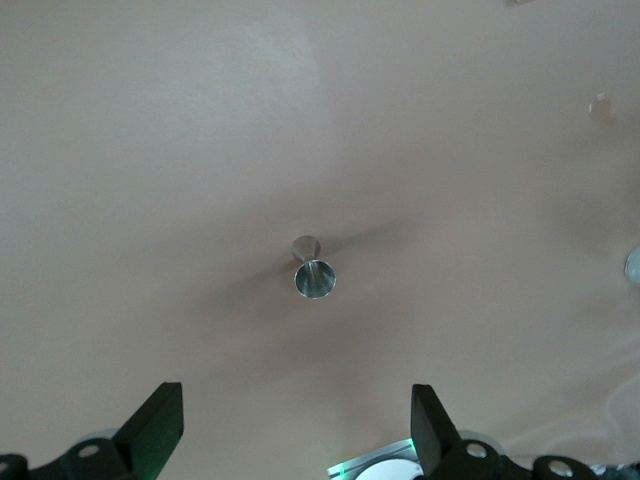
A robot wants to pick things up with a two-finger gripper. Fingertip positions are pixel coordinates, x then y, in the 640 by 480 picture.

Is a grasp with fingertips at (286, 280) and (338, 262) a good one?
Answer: Yes

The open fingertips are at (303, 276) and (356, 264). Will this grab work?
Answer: No

